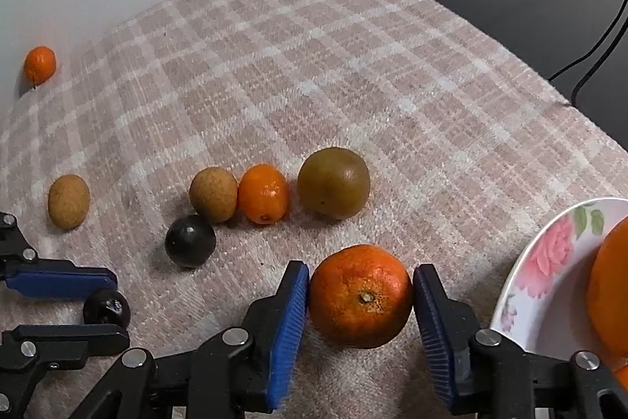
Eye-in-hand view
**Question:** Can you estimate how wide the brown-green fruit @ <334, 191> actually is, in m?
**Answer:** 0.033 meters.

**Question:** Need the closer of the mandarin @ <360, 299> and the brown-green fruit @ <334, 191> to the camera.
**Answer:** The mandarin.

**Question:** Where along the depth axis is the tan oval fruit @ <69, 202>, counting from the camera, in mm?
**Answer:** 133 millimeters.

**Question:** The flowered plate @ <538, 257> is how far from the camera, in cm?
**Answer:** 12.6 centimeters.

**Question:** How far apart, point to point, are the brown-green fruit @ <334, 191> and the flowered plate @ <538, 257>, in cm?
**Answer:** 9.2 centimeters.

